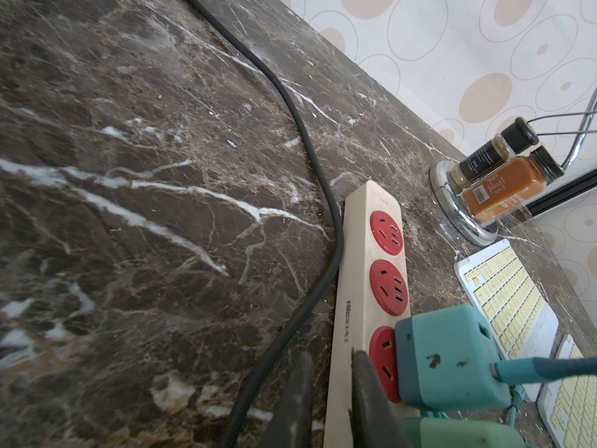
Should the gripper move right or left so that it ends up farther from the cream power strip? left
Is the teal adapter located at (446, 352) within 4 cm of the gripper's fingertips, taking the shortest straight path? nope
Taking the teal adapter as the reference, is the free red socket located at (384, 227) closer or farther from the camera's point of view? farther
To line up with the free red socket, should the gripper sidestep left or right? right
